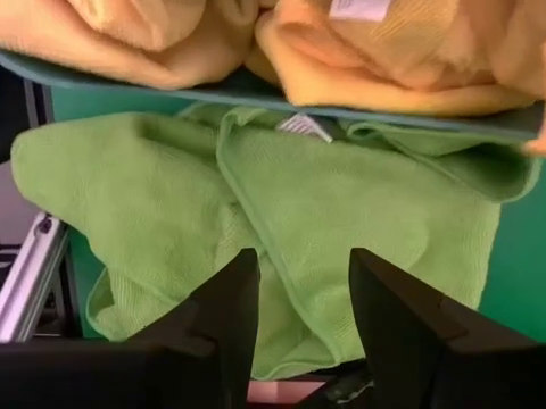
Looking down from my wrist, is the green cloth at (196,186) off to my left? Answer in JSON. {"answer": true}
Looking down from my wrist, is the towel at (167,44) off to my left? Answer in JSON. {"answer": true}
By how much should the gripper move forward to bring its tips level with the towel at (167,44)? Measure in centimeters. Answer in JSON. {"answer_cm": 6.0}
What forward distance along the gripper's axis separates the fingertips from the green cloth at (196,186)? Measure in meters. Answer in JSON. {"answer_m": 0.114}
